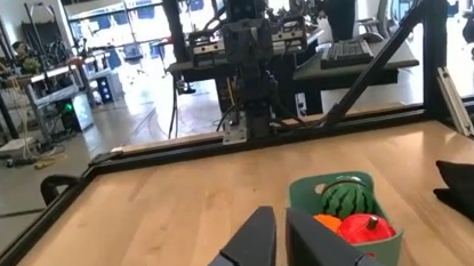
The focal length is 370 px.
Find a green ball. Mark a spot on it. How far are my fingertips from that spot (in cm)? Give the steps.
Where the fingertips would meet: pixel (282, 227), depth ≈ 11.0 cm
Green ball: pixel (348, 199), depth ≈ 41.3 cm
Forward = object depth - fingertip depth = 41.3 - 11.0 = 30.3 cm
Right of the fingertips ≈ 10.2 cm
Down from the fingertips ≈ 2.2 cm
Straight-line distance = √(forward² + right² + down²) = √(30.3² + 10.2² + 2.2²) = 32.0 cm
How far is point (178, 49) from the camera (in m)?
1.163
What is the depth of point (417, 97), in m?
0.893
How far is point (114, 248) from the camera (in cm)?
49.1
